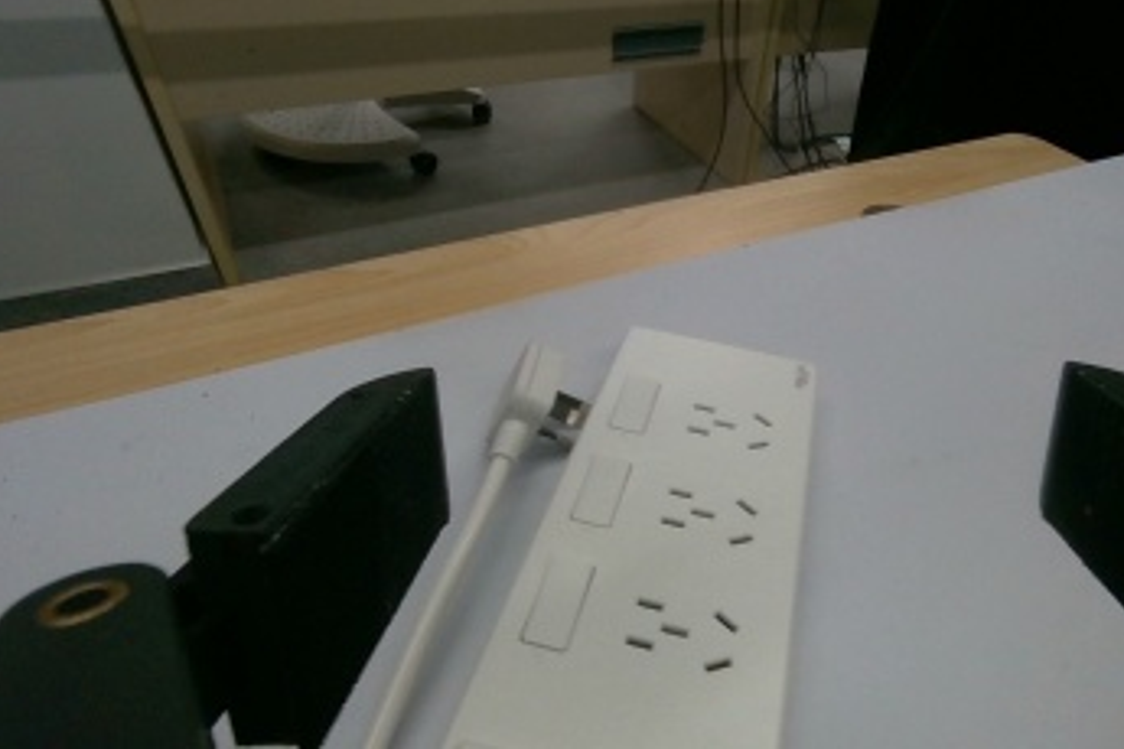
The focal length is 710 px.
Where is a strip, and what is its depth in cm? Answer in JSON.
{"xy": [662, 568], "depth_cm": 22.4}
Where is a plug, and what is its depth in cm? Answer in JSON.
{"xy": [539, 395], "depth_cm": 26.7}
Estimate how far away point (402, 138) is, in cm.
161.9
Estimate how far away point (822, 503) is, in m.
0.280
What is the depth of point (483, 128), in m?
1.910
